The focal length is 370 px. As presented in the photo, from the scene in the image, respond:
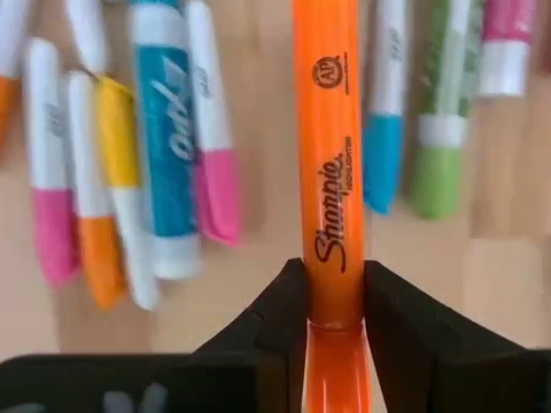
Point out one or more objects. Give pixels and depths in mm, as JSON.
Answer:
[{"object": "orange marker", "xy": [330, 196], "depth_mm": 94}]

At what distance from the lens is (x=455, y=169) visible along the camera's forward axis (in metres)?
0.136

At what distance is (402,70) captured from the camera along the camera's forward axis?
131mm

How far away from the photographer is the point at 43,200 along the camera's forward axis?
13.8 centimetres

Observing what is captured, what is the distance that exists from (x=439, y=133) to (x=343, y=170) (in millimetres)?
58

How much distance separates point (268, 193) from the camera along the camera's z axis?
15.0cm

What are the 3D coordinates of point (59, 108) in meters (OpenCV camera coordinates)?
(-0.075, -0.034, 0.133)

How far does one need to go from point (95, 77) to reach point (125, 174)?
0.035 meters

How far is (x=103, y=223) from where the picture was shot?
0.465ft

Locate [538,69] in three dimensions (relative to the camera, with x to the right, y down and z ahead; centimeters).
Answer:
(10.5, -5.5, 14.1)

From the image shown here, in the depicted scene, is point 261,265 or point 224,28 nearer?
point 224,28

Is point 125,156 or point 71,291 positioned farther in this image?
point 71,291

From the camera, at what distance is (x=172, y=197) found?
0.133m

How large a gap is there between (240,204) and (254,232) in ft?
0.042

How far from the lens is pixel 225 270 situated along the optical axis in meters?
0.157

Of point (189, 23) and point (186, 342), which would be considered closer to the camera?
point (189, 23)

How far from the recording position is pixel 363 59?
0.139 m

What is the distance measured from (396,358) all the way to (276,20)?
119 millimetres
